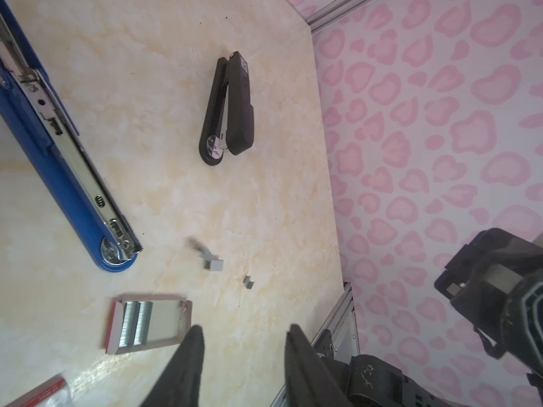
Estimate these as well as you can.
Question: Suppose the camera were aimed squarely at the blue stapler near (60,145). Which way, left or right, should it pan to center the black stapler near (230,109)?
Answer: Right

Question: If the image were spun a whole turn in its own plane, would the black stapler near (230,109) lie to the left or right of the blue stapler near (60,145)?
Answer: Right

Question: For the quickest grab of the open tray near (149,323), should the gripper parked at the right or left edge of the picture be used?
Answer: Left

